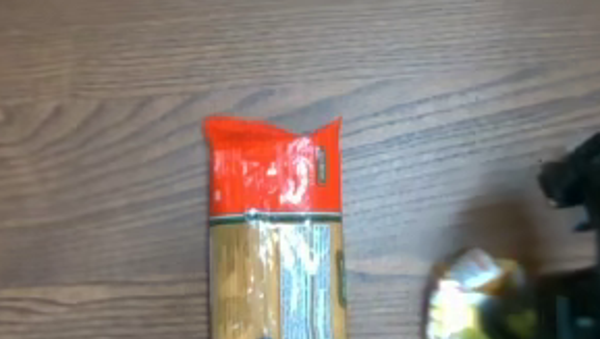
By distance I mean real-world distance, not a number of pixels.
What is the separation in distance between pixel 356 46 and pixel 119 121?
6.78 inches

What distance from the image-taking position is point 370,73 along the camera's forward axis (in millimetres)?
468

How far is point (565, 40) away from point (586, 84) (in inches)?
1.33

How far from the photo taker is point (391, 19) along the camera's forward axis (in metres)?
0.474

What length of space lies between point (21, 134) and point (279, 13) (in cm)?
19.8

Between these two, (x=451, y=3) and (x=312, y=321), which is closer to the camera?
(x=312, y=321)

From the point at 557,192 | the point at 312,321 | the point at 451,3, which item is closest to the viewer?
the point at 557,192

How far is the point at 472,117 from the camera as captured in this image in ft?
1.525

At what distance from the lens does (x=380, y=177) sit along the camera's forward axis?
458mm

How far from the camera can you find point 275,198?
1.371 ft

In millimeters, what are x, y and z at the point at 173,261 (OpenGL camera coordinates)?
(-84, -60, -447)

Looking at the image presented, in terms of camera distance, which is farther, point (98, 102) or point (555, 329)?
point (98, 102)

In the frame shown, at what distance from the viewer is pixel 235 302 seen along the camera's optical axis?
414 mm

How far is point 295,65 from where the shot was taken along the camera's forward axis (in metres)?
0.468

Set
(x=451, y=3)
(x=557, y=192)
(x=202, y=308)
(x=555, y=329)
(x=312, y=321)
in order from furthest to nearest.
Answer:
(x=451, y=3), (x=202, y=308), (x=312, y=321), (x=557, y=192), (x=555, y=329)

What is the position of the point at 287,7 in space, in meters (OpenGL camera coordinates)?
(-0.009, 0.115, -0.475)

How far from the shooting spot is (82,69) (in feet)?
1.528

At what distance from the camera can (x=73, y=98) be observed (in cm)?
46.2

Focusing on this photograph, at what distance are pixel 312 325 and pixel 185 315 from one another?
0.088 metres

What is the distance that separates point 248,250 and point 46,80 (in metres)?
0.190

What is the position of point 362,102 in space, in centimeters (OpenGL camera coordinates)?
(4.3, 4.6, -46.5)

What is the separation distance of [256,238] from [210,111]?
0.101 metres

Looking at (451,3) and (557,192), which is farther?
(451,3)
